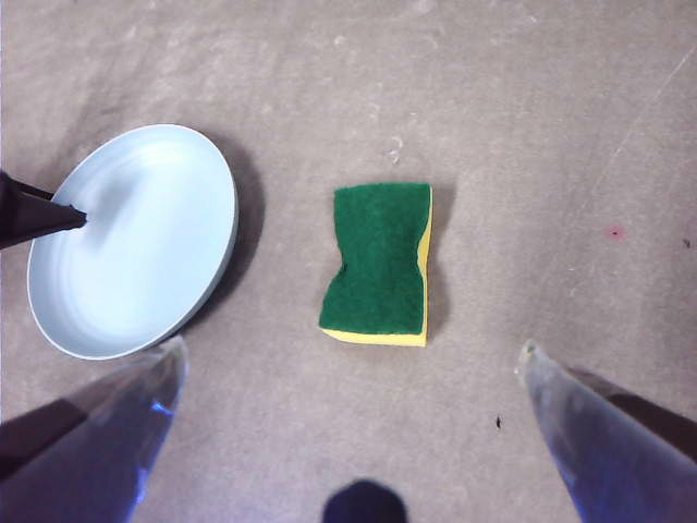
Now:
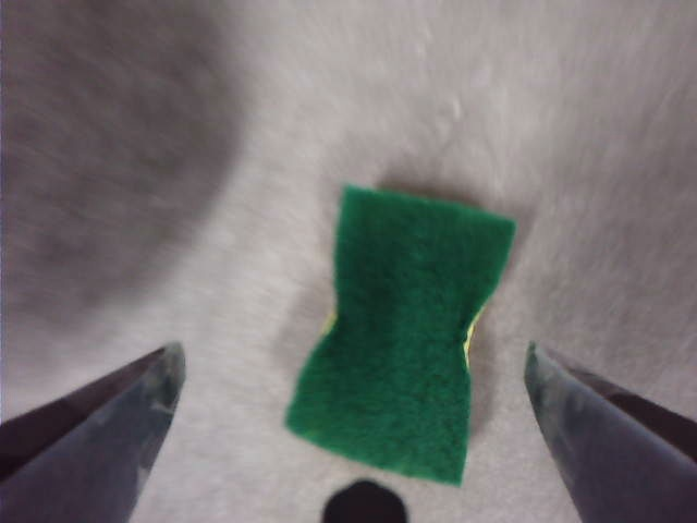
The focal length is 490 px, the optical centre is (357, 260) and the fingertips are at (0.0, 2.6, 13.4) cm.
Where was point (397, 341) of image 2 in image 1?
[374, 261]
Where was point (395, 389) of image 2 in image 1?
[376, 287]
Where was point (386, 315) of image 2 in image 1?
[365, 249]
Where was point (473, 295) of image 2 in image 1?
[413, 229]
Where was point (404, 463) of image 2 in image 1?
[387, 325]
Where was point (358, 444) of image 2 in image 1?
[359, 320]
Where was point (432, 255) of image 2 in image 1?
[385, 211]
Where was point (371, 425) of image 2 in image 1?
[365, 309]
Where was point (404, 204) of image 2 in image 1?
[365, 188]
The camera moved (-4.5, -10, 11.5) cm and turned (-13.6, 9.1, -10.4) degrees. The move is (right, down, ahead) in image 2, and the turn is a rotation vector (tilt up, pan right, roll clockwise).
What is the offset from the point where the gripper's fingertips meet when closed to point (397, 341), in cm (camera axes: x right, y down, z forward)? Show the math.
Match in image 1: (374, 261)
Lens distortion: small
With the camera's turn undone = (374, 261) rotated by (13.6, -9.1, 10.4) degrees = (306, 138)
Parallax in y = 138 - 341 = -203 px
Pixels from centre = 138 - 260 = -122 px
Depth = (focal length × move down - pixels from centre × move ahead) / parallax = (490 × (-10) - (-122) × 11.5) / (-203) = (-4900 - (-1403)) / (-203) = -3497 / (-203) = 17.2 cm
Right of the camera = (x - centre x) × depth / focal length = (397 - 357) × 17.2 / 490 = 1.4 cm
Down from the camera = (y - centre y) × depth / focal length = (341 - 260) × 17.2 / 490 = 2.8 cm
From the fingertips = (right, down, depth) - fingertips = (1.4, 2.8, 17.2) - (0.0, 2.6, 13.4) = (1.4, 0.2, 3.8) cm
Between the fingers? no
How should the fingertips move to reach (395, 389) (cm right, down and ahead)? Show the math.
Match in image 1: (376, 287)
Lens distortion: small
With the camera's turn undone = (376, 287) rotated by (13.6, -9.1, 10.4) degrees = (303, 166)
Parallax in y = 166 - 389 = -223 px
Pixels from centre = 166 - 260 = -94 px
Depth = (focal length × move down - pixels from centre × move ahead) / parallax = (490 × (-10) - (-94) × 11.5) / (-223) = (-4900 - (-1081)) / (-223) = -3819 / (-223) = 17.1 cm
Right of the camera = (x - centre x) × depth / focal length = (395 - 357) × 17.1 / 490 = 1.3 cm
Down from the camera = (y - centre y) × depth / focal length = (389 - 260) × 17.1 / 490 = 4.5 cm
From the fingertips = (right, down, depth) - fingertips = (1.3, 4.5, 17.1) - (0.0, 2.6, 13.4) = (1.3, 1.9, 3.7) cm
Between the fingers? no
